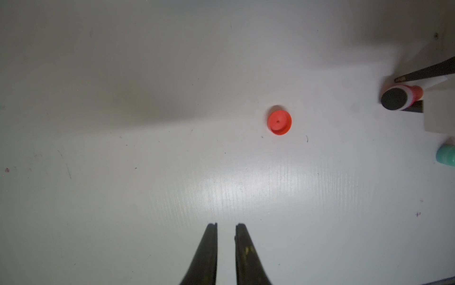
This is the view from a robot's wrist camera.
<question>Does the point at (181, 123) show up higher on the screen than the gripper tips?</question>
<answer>yes</answer>
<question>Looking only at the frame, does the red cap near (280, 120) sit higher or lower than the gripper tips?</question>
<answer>higher</answer>
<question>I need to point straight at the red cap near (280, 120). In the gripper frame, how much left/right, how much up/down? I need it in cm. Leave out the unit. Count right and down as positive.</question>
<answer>[6.2, -2.7]</answer>
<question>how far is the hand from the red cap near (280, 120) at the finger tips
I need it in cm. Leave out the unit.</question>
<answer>12.9</answer>
